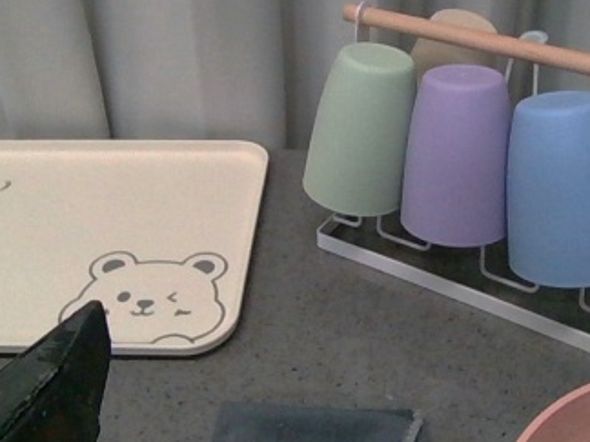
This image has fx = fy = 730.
What distance is the purple cup at (459, 131) from the camera at? Reply in plain English.
=> Relative to the camera, the purple cup at (459, 131) sits at a depth of 454 mm.
Give me a length estimate for the purple cup at (459, 131). Reply in plain English.
=> The object referred to as the purple cup at (459, 131) is roughly 119 mm long.
Please work out how wide the purple cup at (459, 131) is. Reply in plain English.
=> The true width of the purple cup at (459, 131) is 64 mm.
